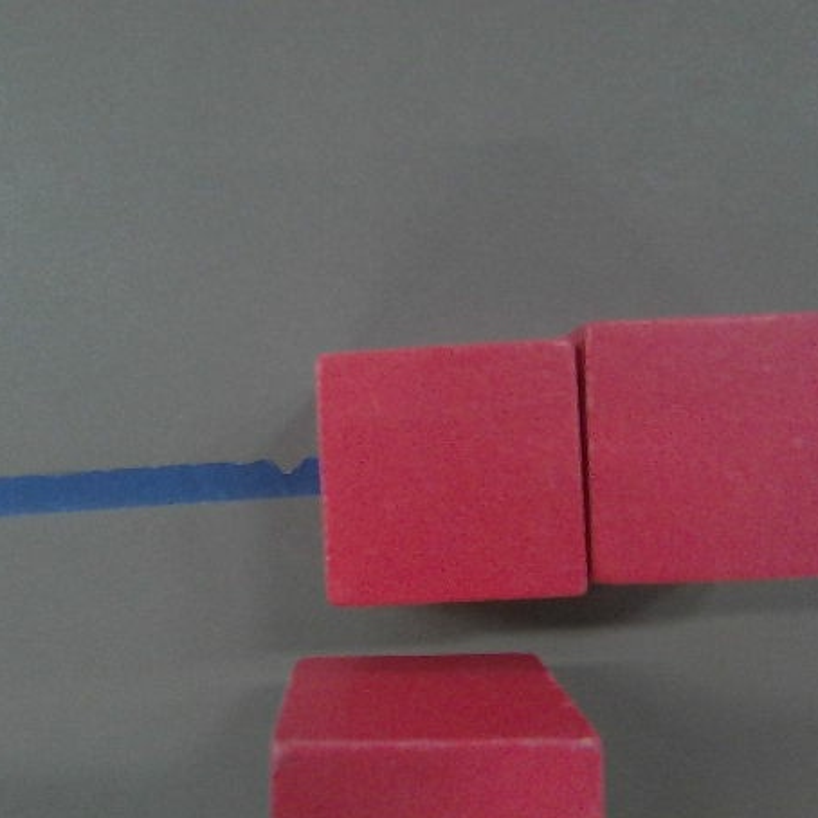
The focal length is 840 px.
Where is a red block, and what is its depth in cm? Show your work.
Location: (454, 757)
Edge pixels: (272, 759), (600, 759)
Size in pixels = 600 - 272 = 328 px
Real size ≈ 5.2 cm
Distance from the camera = focal length × real size / size in pixels = 840 × 5.2 / 328 = 13.3 cm
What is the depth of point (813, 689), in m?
0.21
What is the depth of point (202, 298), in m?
0.21
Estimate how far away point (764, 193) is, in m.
0.21
